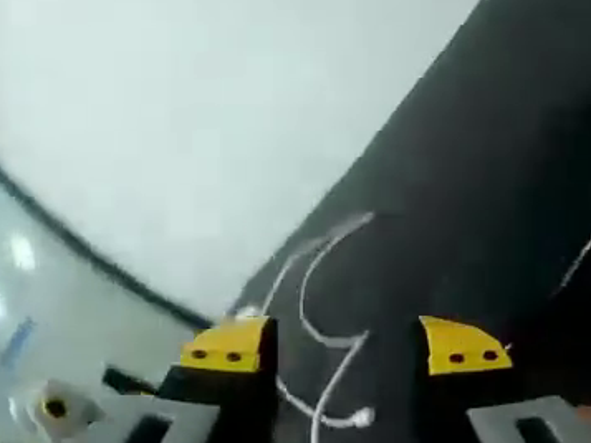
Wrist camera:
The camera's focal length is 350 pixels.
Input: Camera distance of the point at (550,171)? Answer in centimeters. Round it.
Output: Approximately 16cm.
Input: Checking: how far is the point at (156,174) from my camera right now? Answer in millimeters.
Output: Approximately 751mm.
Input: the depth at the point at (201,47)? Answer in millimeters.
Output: Approximately 532mm.
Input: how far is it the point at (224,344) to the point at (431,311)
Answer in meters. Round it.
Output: Approximately 0.16m.
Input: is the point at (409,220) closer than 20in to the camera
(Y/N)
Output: Y.
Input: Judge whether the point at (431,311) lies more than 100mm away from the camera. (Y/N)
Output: Y.
